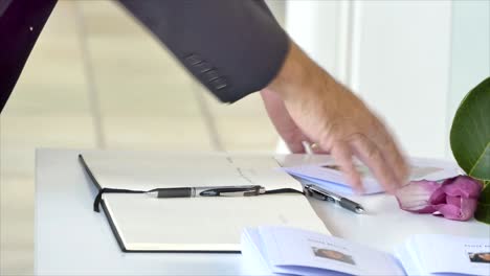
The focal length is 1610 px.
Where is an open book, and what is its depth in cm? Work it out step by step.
Pixel: (194, 212)
Opposite edges: (93, 183), (313, 210)
Span in pixels = √((313 − 93)² + (210 − 183)²) = 222 px
Actual span ≈ 26.2 cm
Depth = focal length × actual span / span in pixels = 1610 × 26.2 / 222 = 190.0 cm
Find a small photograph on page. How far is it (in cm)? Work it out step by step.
Pixel: (333, 255)
Opposite edges: (311, 248), (355, 262)
Span in pixels = √((355 − 311)² + (262 − 248)²) = 46 px
Actual span ≈ 4.9 cm
Depth = focal length × actual span / span in pixels = 1610 × 4.9 / 46 = 171.5 cm
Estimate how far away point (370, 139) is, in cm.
184.5
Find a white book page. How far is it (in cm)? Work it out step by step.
Pixel: (185, 170)
Opposite edges: (87, 164), (301, 185)
Span in pixels = √((301 − 87)² + (185 − 164)²) = 215 px
Actual span ≈ 27.5 cm
Depth = focal length × actual span / span in pixels = 1610 × 27.5 / 215 = 205.9 cm
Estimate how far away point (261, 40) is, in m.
1.769
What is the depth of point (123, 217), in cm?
183.4
